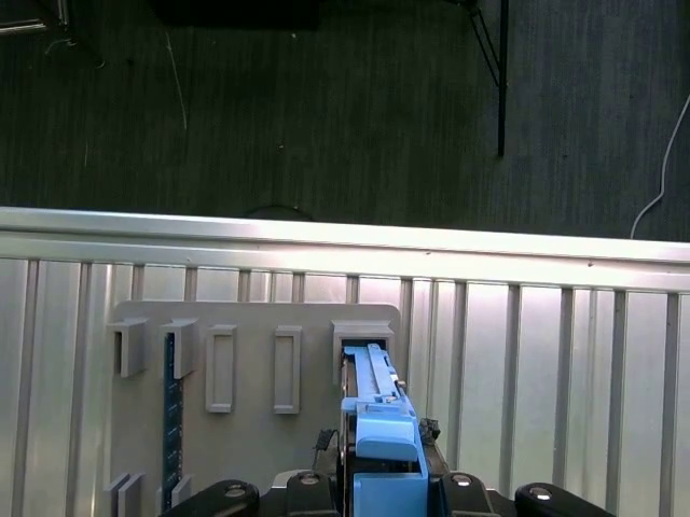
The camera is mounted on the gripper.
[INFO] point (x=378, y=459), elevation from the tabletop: 0.185 metres
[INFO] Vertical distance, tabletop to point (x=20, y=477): 0.000 metres
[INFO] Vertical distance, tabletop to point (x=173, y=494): 0.029 metres
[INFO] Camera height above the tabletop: 0.312 metres
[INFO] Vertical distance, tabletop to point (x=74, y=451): 0.000 metres
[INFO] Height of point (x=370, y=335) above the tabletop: 0.039 metres
